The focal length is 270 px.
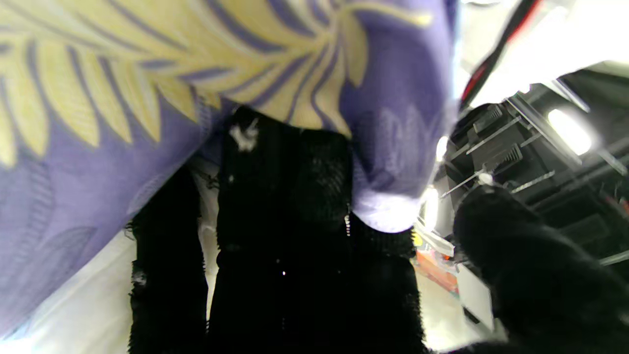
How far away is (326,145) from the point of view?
0.257 ft

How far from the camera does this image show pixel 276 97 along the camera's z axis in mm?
73

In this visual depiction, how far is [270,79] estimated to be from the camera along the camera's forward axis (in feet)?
0.229

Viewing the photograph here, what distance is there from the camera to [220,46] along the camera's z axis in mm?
63

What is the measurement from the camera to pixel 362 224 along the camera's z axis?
0.301 feet

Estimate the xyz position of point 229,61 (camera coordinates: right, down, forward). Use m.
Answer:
(-0.019, -0.029, 0.065)

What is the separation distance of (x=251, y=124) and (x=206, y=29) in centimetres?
2.6

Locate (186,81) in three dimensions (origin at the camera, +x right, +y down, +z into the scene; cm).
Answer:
(-3.0, -2.4, 6.7)

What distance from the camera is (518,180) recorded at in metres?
3.630

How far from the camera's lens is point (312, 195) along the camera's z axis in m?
0.080

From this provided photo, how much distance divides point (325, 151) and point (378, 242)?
0.037m

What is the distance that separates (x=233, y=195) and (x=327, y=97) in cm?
4.0

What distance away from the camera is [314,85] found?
7.2 centimetres

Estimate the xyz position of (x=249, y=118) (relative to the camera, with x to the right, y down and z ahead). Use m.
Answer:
(-0.017, -0.018, 0.077)

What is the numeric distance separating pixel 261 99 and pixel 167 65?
0.077 feet

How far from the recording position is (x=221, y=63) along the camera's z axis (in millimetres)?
65
